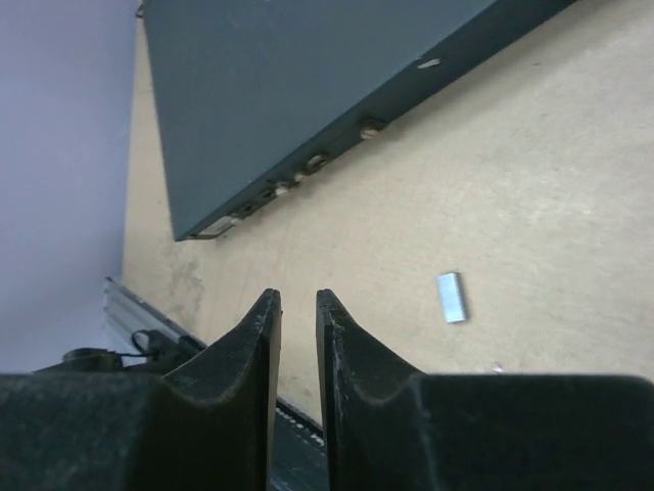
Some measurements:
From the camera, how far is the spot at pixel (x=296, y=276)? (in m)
0.364
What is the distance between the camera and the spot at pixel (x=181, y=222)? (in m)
0.418
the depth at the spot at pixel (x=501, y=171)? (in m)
0.242
